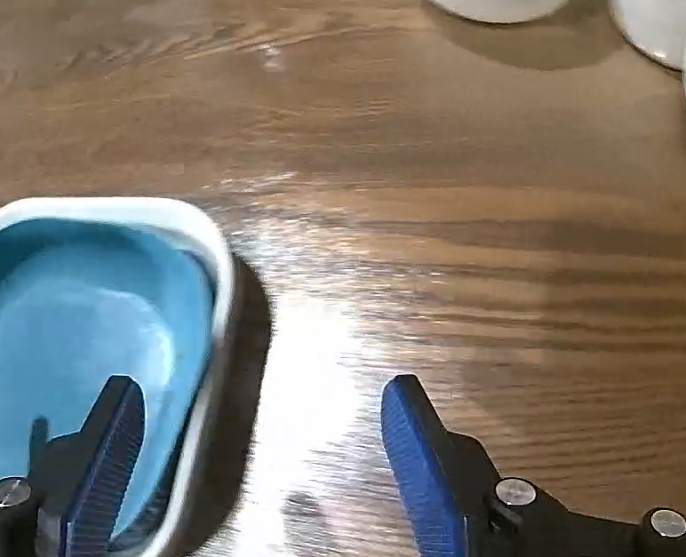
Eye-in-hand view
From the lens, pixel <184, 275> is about 7.1 inches away.
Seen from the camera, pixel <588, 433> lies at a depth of 6.5 inches.
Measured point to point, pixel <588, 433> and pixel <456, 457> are 3.9 inches apart.
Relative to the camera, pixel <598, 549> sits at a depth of 2.9 inches.
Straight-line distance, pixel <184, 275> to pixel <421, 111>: 4.9 inches.
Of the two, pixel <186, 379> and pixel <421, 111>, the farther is pixel <421, 111>.
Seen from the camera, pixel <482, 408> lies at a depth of 7.0 inches.
